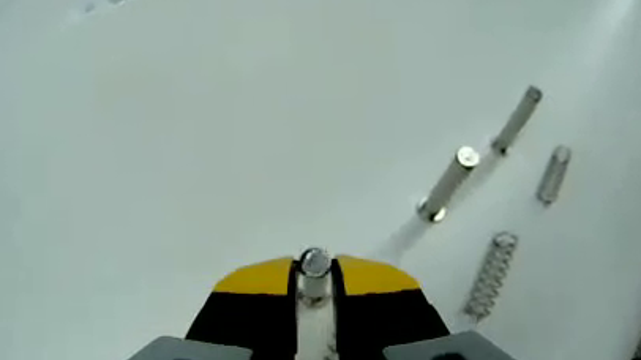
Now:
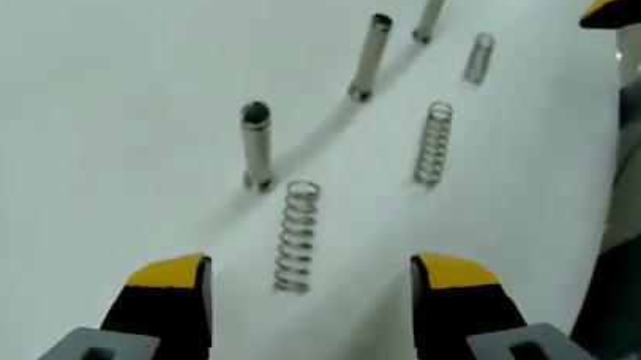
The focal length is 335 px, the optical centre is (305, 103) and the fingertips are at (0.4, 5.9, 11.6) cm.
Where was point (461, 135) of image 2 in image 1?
[521, 263]
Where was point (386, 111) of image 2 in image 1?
[454, 230]
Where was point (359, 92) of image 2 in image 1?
[428, 212]
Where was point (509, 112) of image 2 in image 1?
[571, 237]
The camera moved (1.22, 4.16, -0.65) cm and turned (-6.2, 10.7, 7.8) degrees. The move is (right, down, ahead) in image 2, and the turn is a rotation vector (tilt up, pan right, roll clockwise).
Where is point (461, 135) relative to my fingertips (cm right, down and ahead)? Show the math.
Same point in image 1: (521, 263)
Lens distortion: too large to triangulate
Depth by eye ≈ 19.5 cm
Right of the camera ≈ 9.9 cm
Down from the camera ≈ 2.0 cm
From the fingertips = (right, down, depth) - fingertips = (9.9, 2.0, 19.5) - (0.4, 5.9, 11.6) = (9.5, -3.9, 7.9) cm
Is that point where the fingertips would close? no
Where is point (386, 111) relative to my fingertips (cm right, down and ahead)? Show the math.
Same point in image 1: (454, 230)
Lens distortion: too large to triangulate
Depth by eye ≈ 20.2 cm
Right of the camera = (x - centre x) · depth / focal length = (386 - 305) · 20.2 / 335 = 4.9 cm
Down from the camera = (y - centre y) · depth / focal length = (111 - 103) · 20.2 / 335 = 0.5 cm
From the fingertips = (right, down, depth) - fingertips = (4.9, 0.5, 20.2) - (0.4, 5.9, 11.6) = (4.5, -5.4, 8.6) cm
Is that point where the fingertips would close? no
